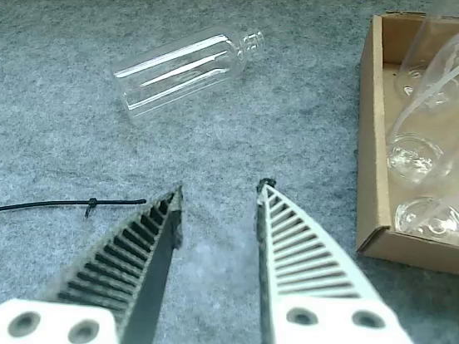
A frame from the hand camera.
(1) If a grasp were aimed at the exact centre of this view, on which side of the gripper would the cardboard box @ (393, 30) be, right or left?
Solution: right
(2) With x growing to the right, is centre_x minus the bottle @ (155, 78)'s x greater than zero?
Solution: yes
